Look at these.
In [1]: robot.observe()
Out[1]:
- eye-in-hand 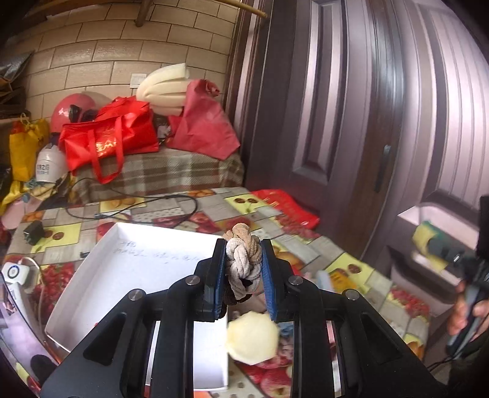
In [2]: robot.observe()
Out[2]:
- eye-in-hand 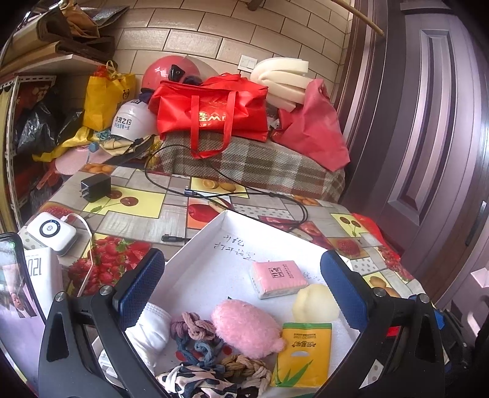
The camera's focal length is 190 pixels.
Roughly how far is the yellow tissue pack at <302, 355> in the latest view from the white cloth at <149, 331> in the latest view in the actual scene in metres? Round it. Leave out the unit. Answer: 0.14
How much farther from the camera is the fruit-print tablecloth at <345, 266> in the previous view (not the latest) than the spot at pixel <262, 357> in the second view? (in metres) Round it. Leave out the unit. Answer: 0.26
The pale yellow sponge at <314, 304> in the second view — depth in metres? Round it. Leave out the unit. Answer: 0.19
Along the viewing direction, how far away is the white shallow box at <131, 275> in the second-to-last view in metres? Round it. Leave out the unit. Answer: 0.28
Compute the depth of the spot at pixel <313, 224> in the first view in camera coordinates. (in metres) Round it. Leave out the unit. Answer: 0.76
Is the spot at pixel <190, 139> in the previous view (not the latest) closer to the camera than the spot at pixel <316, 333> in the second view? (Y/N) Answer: N
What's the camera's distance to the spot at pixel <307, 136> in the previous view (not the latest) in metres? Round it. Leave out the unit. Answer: 0.78
